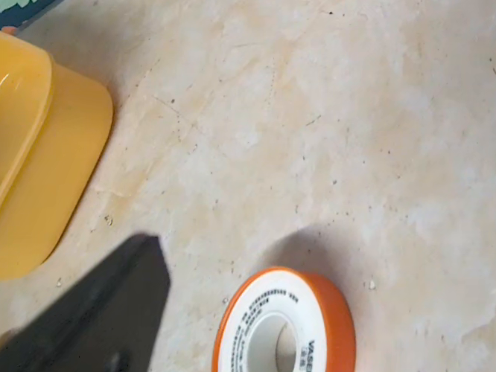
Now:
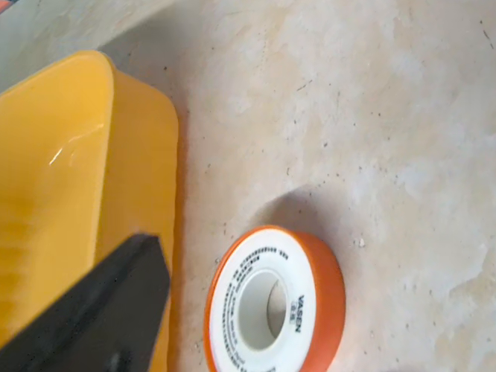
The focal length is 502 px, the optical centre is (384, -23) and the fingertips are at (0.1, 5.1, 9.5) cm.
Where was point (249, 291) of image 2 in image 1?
[258, 334]
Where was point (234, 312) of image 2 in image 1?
[243, 357]
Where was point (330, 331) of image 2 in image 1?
out of view
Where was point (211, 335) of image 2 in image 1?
out of view
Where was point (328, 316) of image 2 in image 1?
[339, 361]
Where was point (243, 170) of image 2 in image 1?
[250, 207]
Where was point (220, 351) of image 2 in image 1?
out of view
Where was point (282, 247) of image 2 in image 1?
[292, 289]
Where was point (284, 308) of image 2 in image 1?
[294, 353]
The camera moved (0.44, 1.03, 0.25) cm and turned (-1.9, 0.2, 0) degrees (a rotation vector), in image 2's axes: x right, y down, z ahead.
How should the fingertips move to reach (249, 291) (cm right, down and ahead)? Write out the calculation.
In image 1: (258, 334)
Lens distortion: small, but non-square pixels can throw off triangulation
Depth by eye ≈ 26.1 cm
Right of the camera ≈ -7.1 cm
Down from the camera ≈ 15.3 cm
From the fingertips = (right, down, depth) − fingertips = (-7.1, 15.3, 26.1) − (0.1, 5.1, 9.5) = (-7.2, 10.2, 16.6) cm
Between the fingers? no
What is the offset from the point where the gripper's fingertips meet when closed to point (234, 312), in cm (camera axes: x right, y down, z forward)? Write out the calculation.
In image 1: (243, 357)
Lens distortion: small, but non-square pixels can throw off triangulation
Depth by eye ≈ 25.3 cm
Right of the camera ≈ -7.6 cm
Down from the camera ≈ 15.8 cm
From the fingertips = (right, down, depth) − fingertips = (-7.6, 15.8, 25.3) − (0.1, 5.1, 9.5) = (-7.7, 10.7, 15.8) cm
Between the fingers? no
